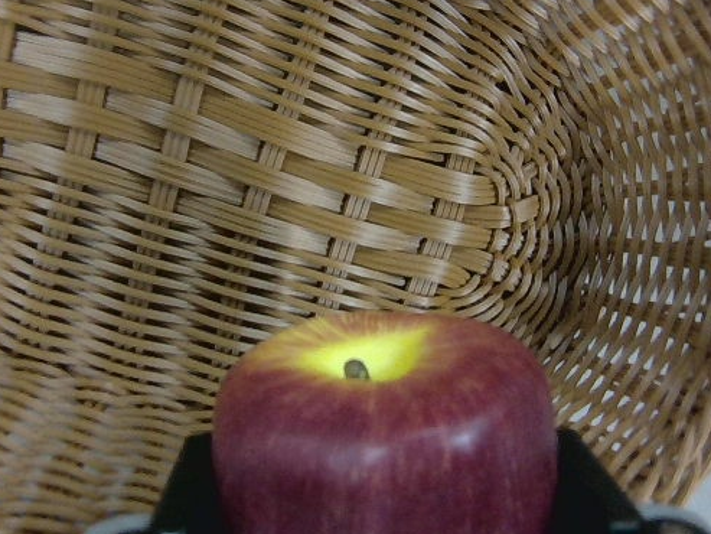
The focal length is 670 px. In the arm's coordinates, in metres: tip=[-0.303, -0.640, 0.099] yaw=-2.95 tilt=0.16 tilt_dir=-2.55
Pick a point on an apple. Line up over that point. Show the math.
Apple: at (385, 438)
Spot straight below the gripper: (325, 363)
Offset right in the image ≈ -0.010 m (as if seen from straight overhead; perspective puts the point's pixel right of the landing spot)
Offset up in the image ≈ 0.024 m (as if seen from straight overhead; perspective puts the point's pixel below the landing spot)
Image right, in the arm's axes = (cos(yaw), sin(yaw)) = (cos(-2.95), sin(-2.95)) = (-0.982, -0.190)
Image up, in the arm's axes = (-sin(yaw), cos(yaw)) = (0.190, -0.982)
Move = offset right * image right + offset up * image up = -0.010 * (-0.982, -0.190) + 0.024 * (0.190, -0.982) = (0.014, -0.022) m
Goal = tip + move = (-0.303, -0.640) + (0.014, -0.022) = (-0.289, -0.662) m
Length of the move = sqrt(0.014^2 + (-0.022)^2) = 0.026 m
Lined up before the move (within 0.02 m)? 0.026 >= 0.02, so no
